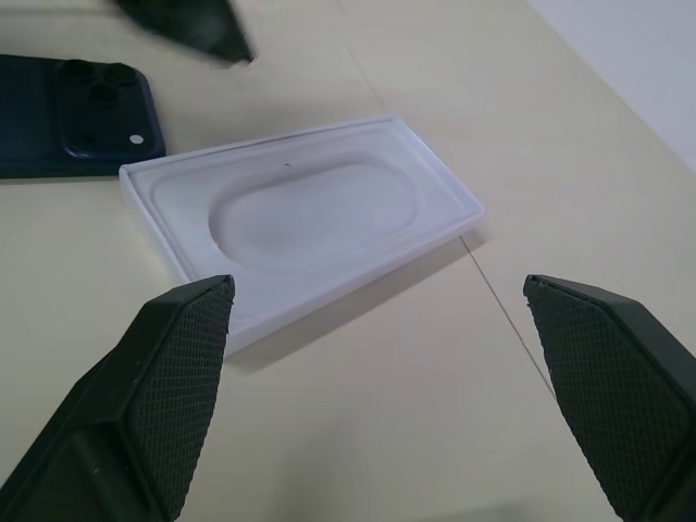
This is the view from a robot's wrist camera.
Between the surface at column 139, row 249 and the surface at column 367, row 230, which is at greater depth? -> The surface at column 367, row 230 is further.
Nearer to camera: the surface at column 614, row 343, or the surface at column 285, row 481? -> Closer: the surface at column 614, row 343
What is the depth value of the surface at column 234, row 252? -> The camera is 18.6 cm from the surface at column 234, row 252.
